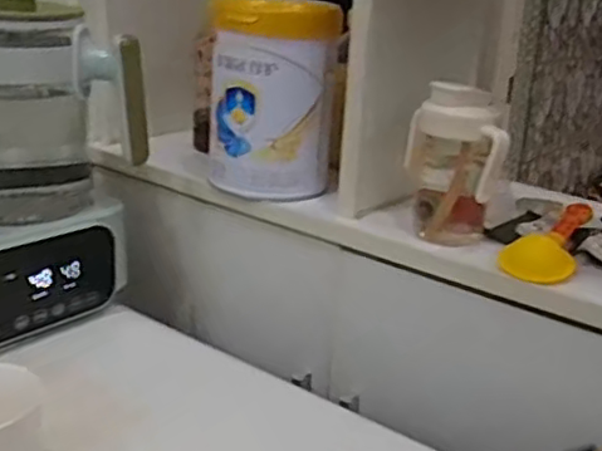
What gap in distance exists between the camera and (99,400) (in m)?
0.655

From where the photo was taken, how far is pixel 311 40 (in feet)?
2.438

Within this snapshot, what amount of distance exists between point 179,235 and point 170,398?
26.7 centimetres

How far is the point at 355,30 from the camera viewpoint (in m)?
0.705

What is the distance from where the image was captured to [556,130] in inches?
109.46

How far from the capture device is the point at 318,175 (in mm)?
797

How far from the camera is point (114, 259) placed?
2.607ft

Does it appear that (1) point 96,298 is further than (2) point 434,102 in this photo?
Yes

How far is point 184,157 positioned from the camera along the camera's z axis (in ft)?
3.094

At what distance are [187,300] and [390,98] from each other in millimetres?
343

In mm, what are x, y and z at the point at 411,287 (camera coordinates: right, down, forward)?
(106, 59, 708)

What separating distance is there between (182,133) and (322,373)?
377mm

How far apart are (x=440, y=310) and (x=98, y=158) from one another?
0.458m

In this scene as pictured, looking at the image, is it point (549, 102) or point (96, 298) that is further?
point (549, 102)

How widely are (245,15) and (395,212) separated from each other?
24.3cm

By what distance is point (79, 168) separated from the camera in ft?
2.624

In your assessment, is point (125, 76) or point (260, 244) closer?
point (125, 76)

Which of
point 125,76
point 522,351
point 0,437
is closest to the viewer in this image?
point 0,437

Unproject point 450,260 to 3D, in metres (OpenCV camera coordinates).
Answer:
(0.136, 0.032, 0.670)

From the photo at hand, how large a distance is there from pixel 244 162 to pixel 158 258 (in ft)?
0.659

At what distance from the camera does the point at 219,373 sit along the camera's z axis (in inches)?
27.61

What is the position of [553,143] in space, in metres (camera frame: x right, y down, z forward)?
(0.973, -0.315, 2.803)

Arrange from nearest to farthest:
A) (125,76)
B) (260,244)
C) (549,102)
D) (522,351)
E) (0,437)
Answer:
(0,437) < (522,351) < (125,76) < (260,244) < (549,102)
